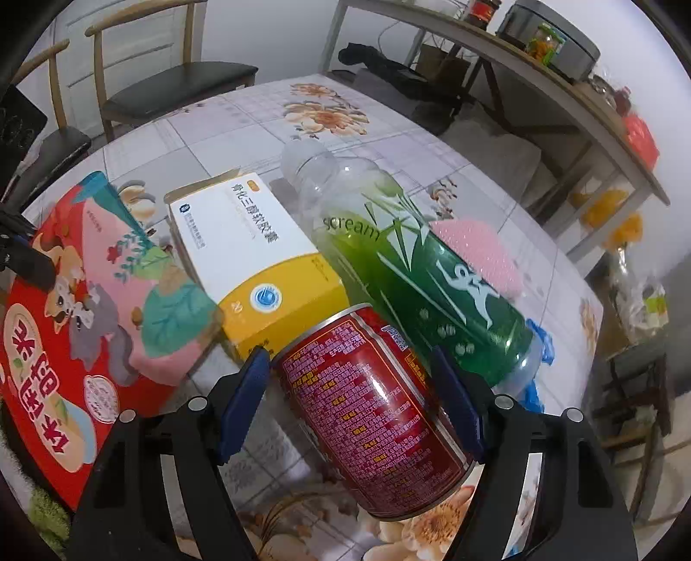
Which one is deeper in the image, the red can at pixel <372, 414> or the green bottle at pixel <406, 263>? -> green bottle
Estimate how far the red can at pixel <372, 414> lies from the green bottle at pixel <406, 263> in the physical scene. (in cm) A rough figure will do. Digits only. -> 8
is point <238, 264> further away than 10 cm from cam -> Yep.
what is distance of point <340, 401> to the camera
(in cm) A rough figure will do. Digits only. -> 9
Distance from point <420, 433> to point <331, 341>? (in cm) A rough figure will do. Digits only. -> 5
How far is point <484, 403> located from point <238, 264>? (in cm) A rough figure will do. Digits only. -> 13
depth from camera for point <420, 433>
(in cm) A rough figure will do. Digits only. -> 9
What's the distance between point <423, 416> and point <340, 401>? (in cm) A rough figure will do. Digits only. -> 3
